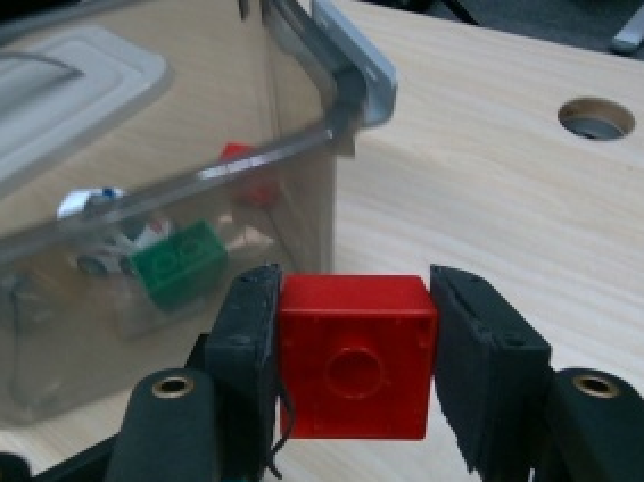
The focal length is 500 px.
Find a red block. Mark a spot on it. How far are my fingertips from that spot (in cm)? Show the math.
Where the fingertips would meet: pixel (352, 301), depth ≈ 11.2 cm
Red block: pixel (356, 353), depth ≈ 9.4 cm
Ahead = object depth − fingertip depth = 9.4 − 11.2 = -1.8 cm
Right of the fingertips ≈ -0.1 cm
Down from the fingertips ≈ 0.9 cm
Straight-line distance = √(ahead² + right² + down²) = √((-1.8)² + (-0.1)² + 0.9²) = 2.0 cm
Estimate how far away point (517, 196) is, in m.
0.310
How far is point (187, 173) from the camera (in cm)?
15.7
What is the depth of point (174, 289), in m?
0.206
